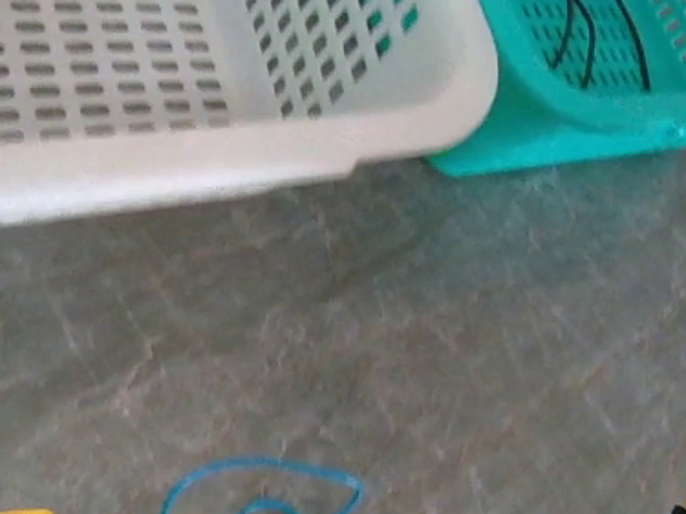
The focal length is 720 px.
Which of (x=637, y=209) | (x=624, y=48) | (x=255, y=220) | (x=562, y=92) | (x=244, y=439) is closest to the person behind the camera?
(x=562, y=92)

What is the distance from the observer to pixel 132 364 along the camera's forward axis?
0.246 meters

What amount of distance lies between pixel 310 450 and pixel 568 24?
0.914ft

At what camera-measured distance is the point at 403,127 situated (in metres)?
0.196

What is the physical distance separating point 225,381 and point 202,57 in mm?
135

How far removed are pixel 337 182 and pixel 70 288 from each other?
11.9cm

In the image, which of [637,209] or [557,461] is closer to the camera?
[557,461]

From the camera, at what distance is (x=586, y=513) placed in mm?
294

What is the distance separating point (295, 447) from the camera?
0.845ft

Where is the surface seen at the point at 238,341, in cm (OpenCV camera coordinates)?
(-3.8, 3.1, 26.5)

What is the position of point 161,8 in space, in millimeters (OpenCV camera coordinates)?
(-75, -103, 301)

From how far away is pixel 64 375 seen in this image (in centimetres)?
23.6

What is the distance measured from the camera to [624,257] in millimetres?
362

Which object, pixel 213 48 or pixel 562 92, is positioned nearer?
pixel 562 92

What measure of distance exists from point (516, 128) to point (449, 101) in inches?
2.59

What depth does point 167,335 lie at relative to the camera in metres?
0.255

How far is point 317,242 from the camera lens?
0.965 ft

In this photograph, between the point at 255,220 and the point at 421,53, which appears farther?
the point at 255,220

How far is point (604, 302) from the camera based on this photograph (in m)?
0.345

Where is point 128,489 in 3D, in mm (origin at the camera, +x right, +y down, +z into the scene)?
(-69, 75, 230)

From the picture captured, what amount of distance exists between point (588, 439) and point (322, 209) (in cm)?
15.2

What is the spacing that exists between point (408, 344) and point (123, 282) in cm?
11.4

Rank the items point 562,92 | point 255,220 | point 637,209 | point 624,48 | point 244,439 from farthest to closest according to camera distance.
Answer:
1. point 624,48
2. point 637,209
3. point 255,220
4. point 244,439
5. point 562,92
